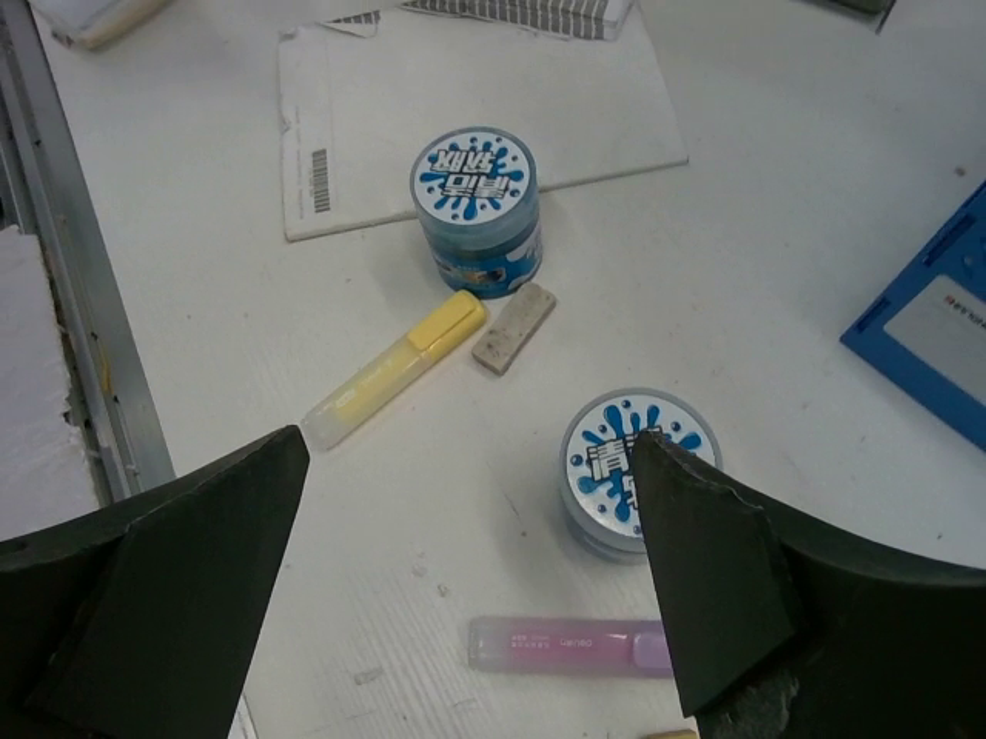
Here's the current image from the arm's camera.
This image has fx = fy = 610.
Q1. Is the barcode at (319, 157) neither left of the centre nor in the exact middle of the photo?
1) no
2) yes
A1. 1) no

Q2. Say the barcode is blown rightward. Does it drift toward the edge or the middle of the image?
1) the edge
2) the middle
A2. 2) the middle

